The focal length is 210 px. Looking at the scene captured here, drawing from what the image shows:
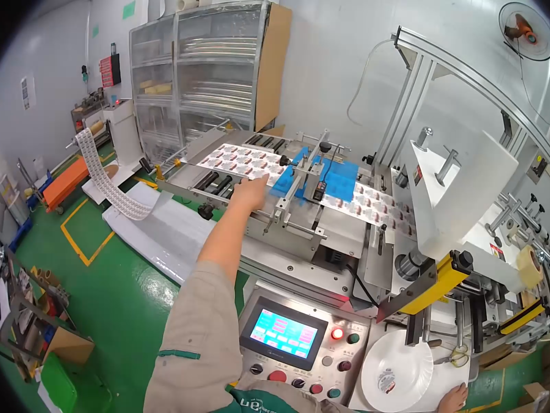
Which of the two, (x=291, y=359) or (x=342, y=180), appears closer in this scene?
(x=291, y=359)

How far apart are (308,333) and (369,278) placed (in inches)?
8.55

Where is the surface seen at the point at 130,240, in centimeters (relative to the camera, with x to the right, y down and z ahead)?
(-123.8, 27.4, 149.0)

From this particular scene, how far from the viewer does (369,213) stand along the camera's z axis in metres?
0.578

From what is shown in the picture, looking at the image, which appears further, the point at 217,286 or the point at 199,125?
the point at 199,125

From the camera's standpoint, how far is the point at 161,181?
2.062ft

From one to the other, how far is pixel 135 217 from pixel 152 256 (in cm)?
43.6

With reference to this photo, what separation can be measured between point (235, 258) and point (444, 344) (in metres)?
0.736

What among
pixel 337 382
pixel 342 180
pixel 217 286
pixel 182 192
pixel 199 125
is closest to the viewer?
pixel 217 286

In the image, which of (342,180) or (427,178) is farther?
(342,180)

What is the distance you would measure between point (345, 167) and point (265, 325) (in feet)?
1.904

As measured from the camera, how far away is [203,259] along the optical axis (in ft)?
1.064

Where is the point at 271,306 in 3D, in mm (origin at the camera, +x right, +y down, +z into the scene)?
(-12, 266, 523)

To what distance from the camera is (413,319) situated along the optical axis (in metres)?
0.374

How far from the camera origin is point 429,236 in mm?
362

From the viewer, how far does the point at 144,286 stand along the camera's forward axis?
133.1 centimetres

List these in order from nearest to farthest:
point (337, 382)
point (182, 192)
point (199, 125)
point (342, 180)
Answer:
point (337, 382) < point (182, 192) < point (342, 180) < point (199, 125)

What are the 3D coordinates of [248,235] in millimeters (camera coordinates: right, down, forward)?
(-72, 79, 572)

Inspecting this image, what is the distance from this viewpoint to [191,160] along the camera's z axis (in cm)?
71.0

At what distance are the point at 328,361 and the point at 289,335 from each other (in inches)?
5.14

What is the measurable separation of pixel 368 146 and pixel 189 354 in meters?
2.115

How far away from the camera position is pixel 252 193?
475 mm

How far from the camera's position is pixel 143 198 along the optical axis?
5.849 feet
